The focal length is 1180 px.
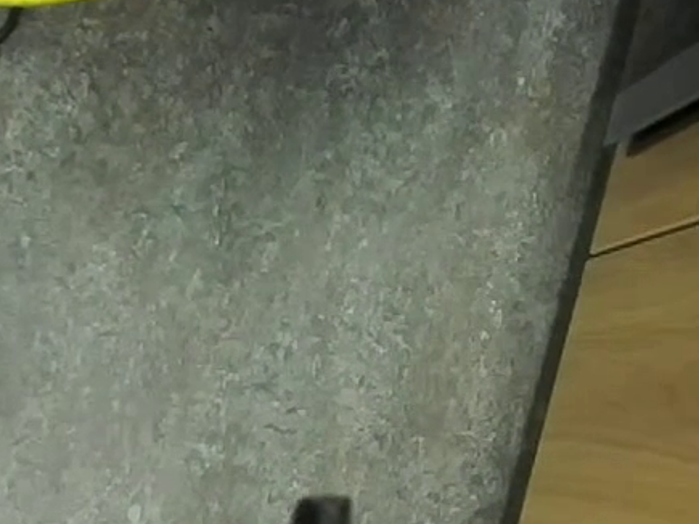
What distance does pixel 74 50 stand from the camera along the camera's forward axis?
44.22 inches

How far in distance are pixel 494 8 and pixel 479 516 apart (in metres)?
0.499

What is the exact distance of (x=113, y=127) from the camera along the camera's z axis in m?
1.120

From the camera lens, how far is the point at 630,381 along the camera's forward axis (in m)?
0.847

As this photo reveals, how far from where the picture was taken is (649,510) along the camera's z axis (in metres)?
0.748

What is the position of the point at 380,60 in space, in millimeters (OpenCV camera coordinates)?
(31, -192, 1161)

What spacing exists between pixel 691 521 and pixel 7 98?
73.1 cm

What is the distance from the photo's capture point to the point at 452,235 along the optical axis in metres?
1.151

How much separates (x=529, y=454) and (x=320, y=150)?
0.357 m

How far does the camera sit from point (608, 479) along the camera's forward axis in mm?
832

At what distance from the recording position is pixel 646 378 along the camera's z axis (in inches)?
32.34

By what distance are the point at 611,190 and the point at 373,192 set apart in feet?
0.776

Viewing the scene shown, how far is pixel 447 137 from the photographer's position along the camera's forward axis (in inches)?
45.74

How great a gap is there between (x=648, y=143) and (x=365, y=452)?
39.4 centimetres

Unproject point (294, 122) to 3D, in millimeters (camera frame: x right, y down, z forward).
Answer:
(-50, -130, 1143)

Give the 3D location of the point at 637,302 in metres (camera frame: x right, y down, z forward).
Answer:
(0.218, 0.031, 0.880)

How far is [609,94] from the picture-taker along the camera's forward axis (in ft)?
3.903

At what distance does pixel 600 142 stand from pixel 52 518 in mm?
639
